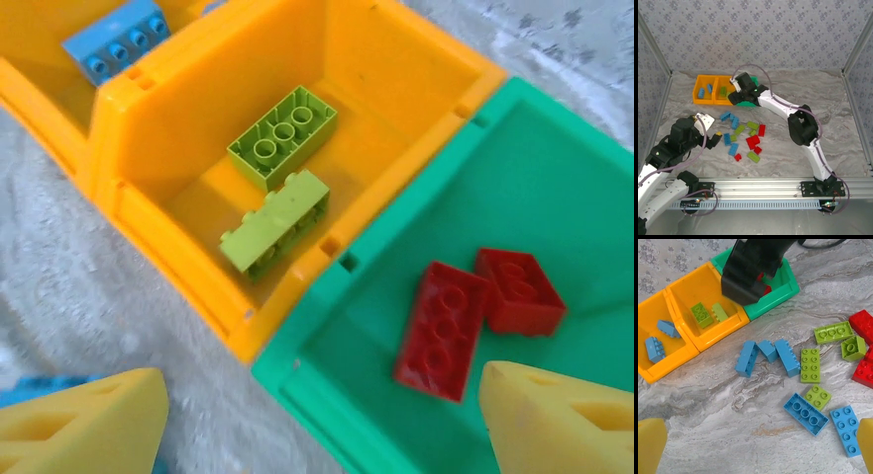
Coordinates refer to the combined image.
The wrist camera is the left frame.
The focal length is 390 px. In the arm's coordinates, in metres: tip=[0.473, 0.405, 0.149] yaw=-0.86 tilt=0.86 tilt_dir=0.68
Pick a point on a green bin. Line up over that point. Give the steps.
Green bin: pixel (555, 196)
Where the gripper would land: (317, 393)
Gap right in the image ≈ 0.124 m
Gap up in the image ≈ 0.091 m
Image right, in the arm's axes = (cos(yaw), sin(yaw)) = (cos(-0.86), sin(-0.86)) = (0.652, -0.758)
Image up, in the arm's axes = (-sin(yaw), cos(yaw)) = (0.758, 0.652)
Move = gap right × image right + gap up × image up = 0.124 × (0.652, -0.758) + 0.091 × (0.758, 0.652) = (0.150, -0.035) m
Target = tip + move = (0.473, 0.405) + (0.150, -0.035) = (0.623, 0.370) m
Distance to move = √(0.150² + (-0.035)²) = 0.154 m
Lined up before moving (within 0.02 m)? 0.154 ≥ 0.02, so no
